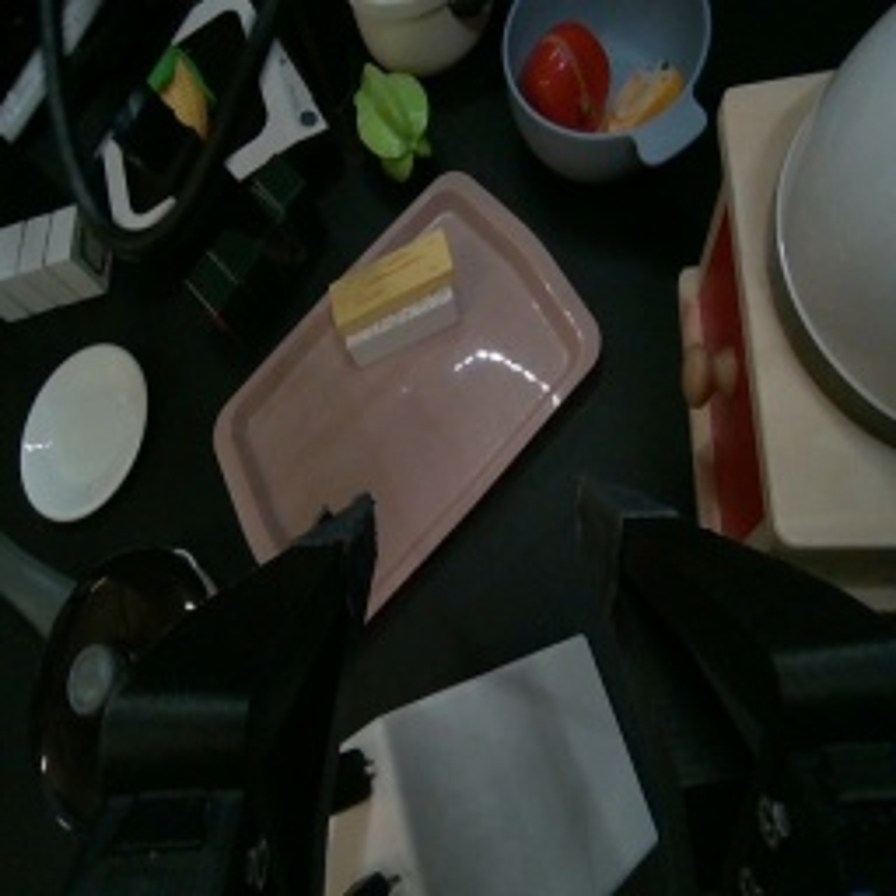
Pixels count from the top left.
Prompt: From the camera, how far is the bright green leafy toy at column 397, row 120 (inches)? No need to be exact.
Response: approx. 14 in

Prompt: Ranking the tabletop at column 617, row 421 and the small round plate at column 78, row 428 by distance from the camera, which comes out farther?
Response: the small round plate

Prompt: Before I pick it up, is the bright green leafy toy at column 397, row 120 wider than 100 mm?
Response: no

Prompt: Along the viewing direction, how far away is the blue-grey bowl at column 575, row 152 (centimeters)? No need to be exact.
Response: approx. 31 cm

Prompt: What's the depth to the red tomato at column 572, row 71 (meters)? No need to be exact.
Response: approx. 0.32 m

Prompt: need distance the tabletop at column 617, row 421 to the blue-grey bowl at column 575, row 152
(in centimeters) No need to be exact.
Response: approx. 12 cm

